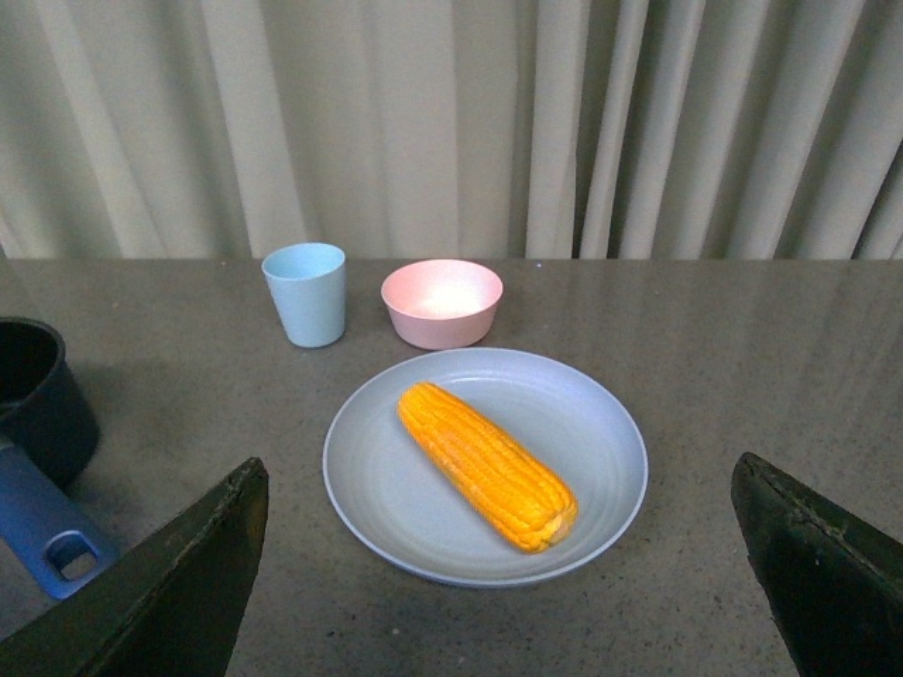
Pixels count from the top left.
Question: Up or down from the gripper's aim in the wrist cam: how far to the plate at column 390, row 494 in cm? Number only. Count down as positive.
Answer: 21.1

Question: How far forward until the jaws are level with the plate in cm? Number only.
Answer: 20.6

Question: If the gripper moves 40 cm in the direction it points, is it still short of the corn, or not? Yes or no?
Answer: no

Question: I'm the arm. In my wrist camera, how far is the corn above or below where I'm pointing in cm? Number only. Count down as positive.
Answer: 17.4

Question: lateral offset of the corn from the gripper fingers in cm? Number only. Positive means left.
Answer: -2.8

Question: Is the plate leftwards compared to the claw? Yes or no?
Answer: yes

